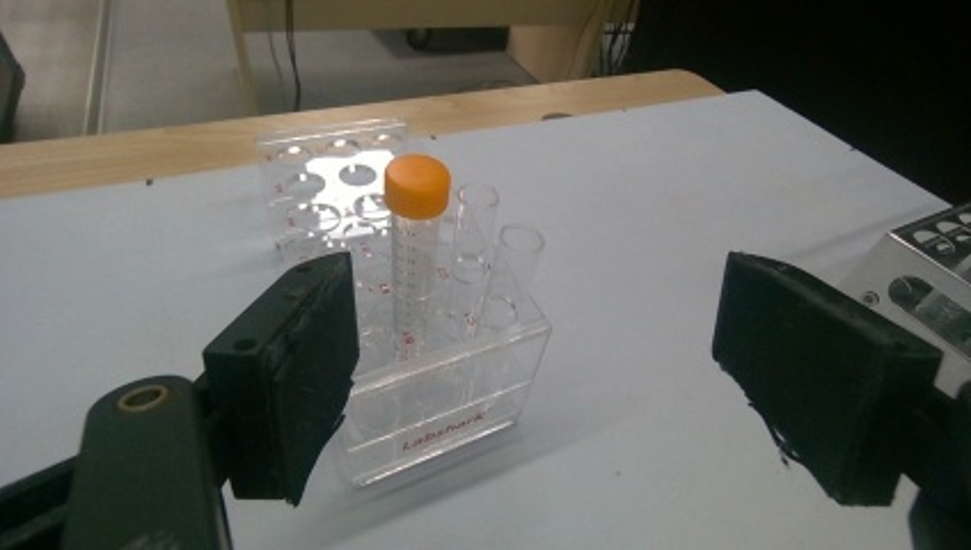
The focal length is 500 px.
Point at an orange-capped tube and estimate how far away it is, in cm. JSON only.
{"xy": [417, 191], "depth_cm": 15.1}
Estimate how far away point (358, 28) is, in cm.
142.6
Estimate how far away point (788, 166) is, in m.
0.448
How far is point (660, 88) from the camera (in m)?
0.582
